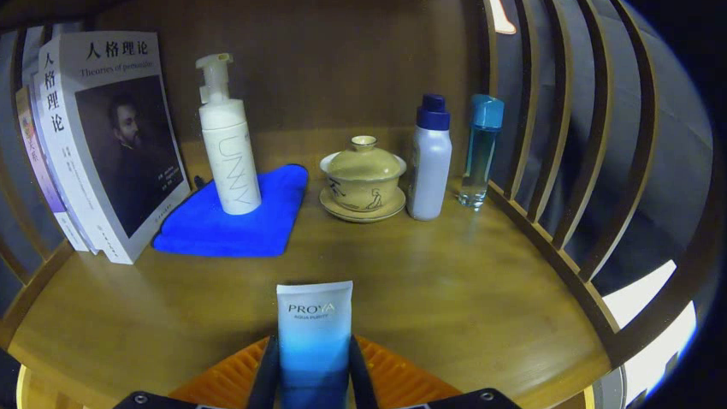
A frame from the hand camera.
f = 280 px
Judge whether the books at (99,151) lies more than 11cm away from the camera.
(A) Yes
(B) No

(A)

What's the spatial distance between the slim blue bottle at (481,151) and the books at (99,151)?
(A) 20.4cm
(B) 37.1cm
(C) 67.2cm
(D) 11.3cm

(B)

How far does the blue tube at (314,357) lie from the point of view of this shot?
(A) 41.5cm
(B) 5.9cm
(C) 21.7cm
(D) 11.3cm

(D)

